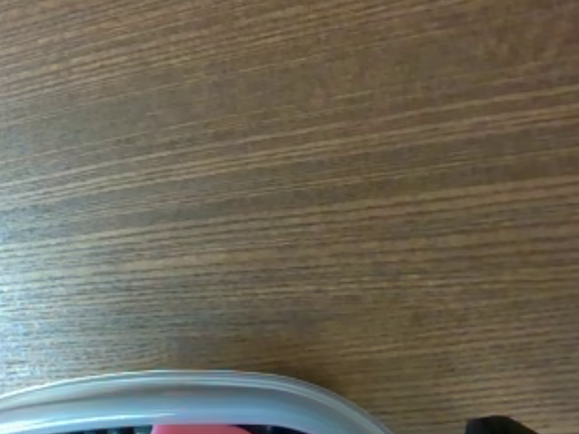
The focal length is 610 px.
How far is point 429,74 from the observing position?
0.22m

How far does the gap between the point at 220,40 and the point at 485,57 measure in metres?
0.09

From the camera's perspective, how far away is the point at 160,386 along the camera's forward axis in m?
0.15

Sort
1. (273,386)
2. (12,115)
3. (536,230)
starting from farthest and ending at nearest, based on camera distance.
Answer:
(12,115) > (536,230) > (273,386)

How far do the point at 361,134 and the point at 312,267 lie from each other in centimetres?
5.0

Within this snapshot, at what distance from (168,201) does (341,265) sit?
0.223ft

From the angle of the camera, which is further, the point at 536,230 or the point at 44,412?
the point at 536,230

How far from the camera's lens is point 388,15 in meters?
0.22

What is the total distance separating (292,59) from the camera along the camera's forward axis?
0.23m

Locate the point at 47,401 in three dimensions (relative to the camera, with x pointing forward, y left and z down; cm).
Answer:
(15.8, 6.6, 5.1)

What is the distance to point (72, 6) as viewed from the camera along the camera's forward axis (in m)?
0.24

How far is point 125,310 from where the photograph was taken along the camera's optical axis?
0.749 feet

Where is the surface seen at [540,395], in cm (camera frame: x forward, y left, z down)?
(21.0, -7.9, 5.7)

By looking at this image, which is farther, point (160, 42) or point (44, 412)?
point (160, 42)

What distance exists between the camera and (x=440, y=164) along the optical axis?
0.22 metres

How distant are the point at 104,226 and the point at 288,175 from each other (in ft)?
0.24

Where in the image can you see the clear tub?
[153, 389]

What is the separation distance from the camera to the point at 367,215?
0.22m
